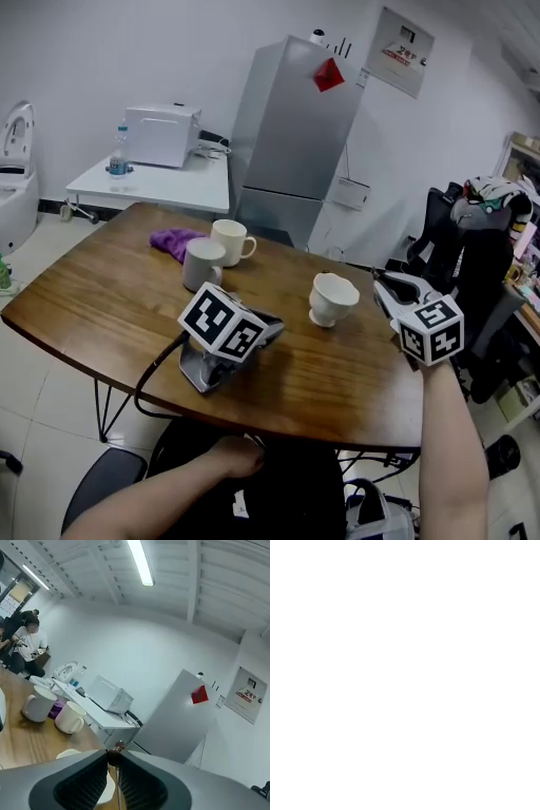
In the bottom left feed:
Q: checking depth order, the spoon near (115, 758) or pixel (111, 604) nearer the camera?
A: spoon near (115, 758)
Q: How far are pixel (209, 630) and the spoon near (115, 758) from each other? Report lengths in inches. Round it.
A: 95
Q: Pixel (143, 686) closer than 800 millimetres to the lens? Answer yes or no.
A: No
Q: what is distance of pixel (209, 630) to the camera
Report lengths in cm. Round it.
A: 198
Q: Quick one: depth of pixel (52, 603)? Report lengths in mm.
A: 3864
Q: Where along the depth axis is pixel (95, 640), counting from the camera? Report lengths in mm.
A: 2460
